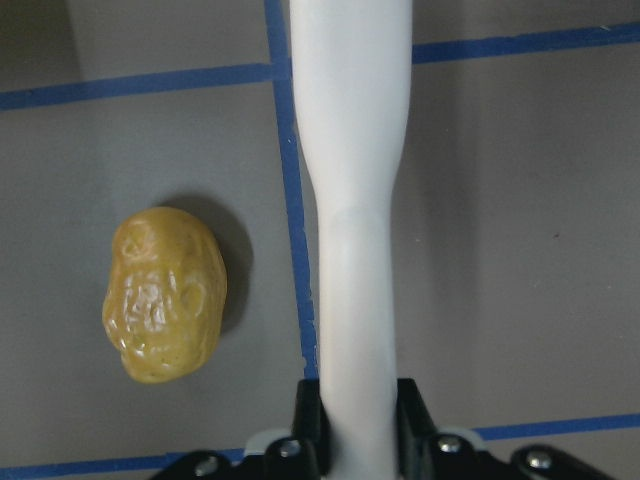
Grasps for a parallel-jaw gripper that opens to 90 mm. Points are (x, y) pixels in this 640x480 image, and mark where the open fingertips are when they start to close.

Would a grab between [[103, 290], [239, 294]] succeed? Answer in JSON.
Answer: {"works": true}

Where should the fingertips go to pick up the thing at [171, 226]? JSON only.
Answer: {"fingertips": [[98, 282], [245, 299]]}

